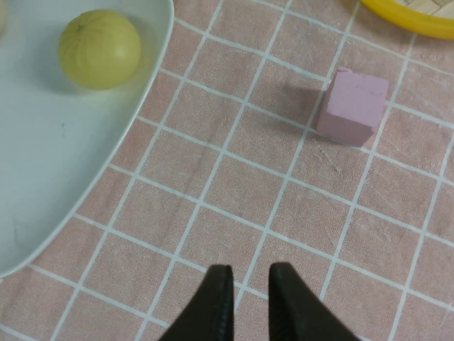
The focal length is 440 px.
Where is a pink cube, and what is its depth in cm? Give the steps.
Pixel: (352, 112)
Endpoints: (343, 143), (363, 74)
Span in the image = √((363 - 343)² + (143 - 74)²) = 72 px
Real span ≈ 4.7 cm
Distance from the camera = focal length · real span / span in the image = 440 · 4.7 / 72 = 28.7 cm
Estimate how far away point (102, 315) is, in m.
0.275
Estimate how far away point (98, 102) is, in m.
0.310
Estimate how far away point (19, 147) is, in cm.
30.1
